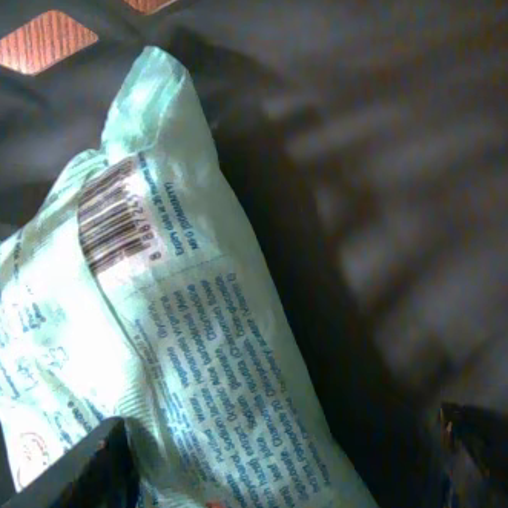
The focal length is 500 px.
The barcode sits 87 mm from the camera.
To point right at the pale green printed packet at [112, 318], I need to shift 27 mm to the left and 26 mm up.
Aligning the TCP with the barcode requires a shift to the left.
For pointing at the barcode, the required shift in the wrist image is up.
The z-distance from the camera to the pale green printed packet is 87 mm.
